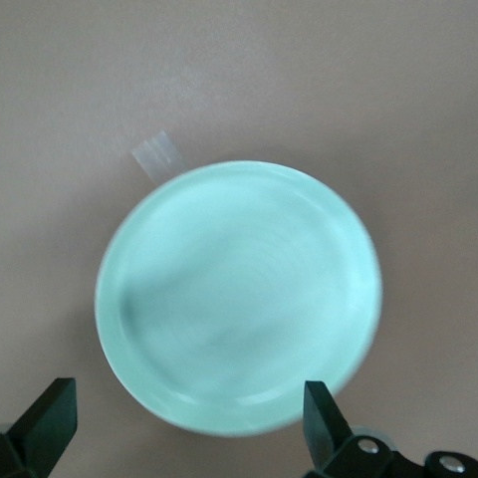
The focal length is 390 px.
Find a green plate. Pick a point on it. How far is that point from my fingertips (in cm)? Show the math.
Where the fingertips would meet: at (191, 389), depth ≈ 16.4 cm
Green plate: at (239, 288), depth ≈ 24.8 cm
Ahead = object depth - fingertip depth = 24.8 - 16.4 = 8.4 cm
Right of the fingertips ≈ 2.6 cm
Down from the fingertips ≈ -3.3 cm
Total distance = √(ahead² + right² + down²) = √(8.4² + 2.6² + (-3.3)²) = 9.4 cm
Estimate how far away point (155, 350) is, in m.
0.248
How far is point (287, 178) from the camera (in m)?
0.228
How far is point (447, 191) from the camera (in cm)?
26.3
